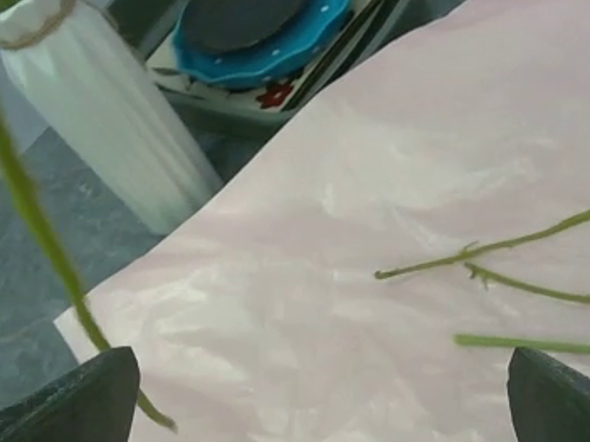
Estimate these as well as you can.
Question: Which sideways error, right or left from the camera's view, does the gripper have when the stem near <469, 340> is the reference?
Answer: left

Question: To drag the stem near <469, 340> toward the middle of the image, which side of it do you hold, right or left?
Answer: left

